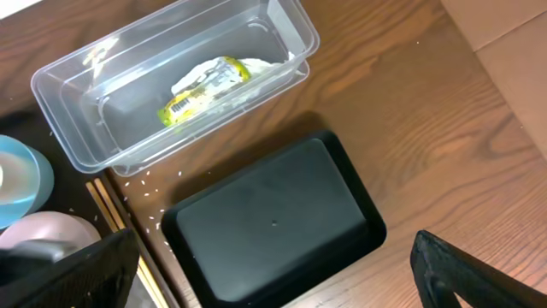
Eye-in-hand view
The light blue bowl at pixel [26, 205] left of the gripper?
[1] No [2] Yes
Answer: 2
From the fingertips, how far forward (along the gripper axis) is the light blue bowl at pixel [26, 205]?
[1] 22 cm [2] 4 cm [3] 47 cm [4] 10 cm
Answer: 1
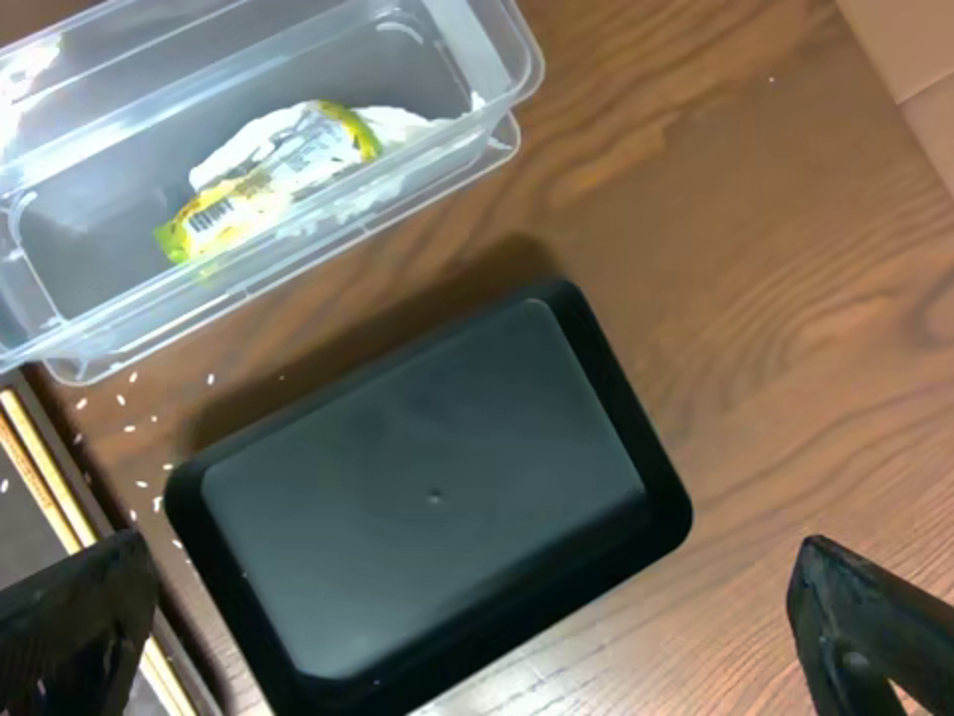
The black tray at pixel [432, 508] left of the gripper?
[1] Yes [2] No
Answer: 1
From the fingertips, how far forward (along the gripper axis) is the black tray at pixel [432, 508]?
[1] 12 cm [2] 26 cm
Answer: 2
